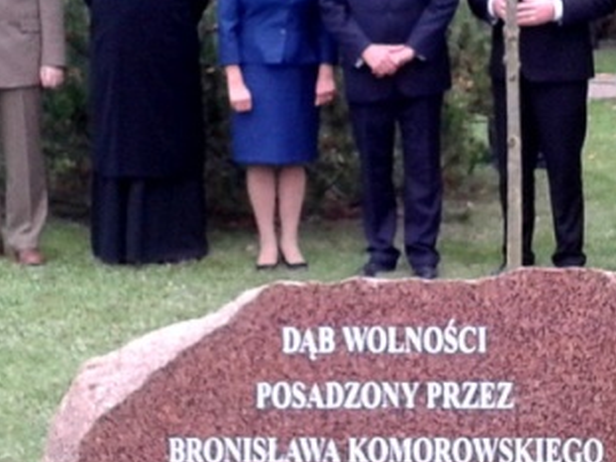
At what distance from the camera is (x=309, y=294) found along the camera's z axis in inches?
159

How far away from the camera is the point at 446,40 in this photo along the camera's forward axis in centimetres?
933

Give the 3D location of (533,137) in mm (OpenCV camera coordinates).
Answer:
(1032, -426, 9333)

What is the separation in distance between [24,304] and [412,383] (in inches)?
207

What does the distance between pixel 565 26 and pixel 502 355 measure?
527cm

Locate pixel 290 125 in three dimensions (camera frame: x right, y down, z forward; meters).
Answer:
(-0.08, -0.49, 9.69)

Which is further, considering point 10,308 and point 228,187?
point 228,187

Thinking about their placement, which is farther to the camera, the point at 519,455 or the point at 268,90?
the point at 268,90

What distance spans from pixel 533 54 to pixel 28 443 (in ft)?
10.9

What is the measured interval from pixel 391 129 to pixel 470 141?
2.22 metres

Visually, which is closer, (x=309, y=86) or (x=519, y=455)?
(x=519, y=455)

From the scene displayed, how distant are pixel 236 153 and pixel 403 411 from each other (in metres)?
5.80

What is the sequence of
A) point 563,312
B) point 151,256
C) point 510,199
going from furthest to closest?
point 151,256 → point 510,199 → point 563,312

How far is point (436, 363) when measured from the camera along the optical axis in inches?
157

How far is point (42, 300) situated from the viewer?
9.14m

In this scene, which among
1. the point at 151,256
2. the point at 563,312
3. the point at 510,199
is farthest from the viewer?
the point at 151,256

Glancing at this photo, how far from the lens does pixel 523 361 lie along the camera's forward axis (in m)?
3.97

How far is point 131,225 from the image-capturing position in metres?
9.95

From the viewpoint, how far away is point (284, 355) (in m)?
4.02

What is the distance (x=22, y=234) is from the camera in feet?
32.8

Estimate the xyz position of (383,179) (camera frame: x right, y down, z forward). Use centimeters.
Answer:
(35, -24, 949)

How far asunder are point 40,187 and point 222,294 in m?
1.30

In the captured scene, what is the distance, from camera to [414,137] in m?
9.44
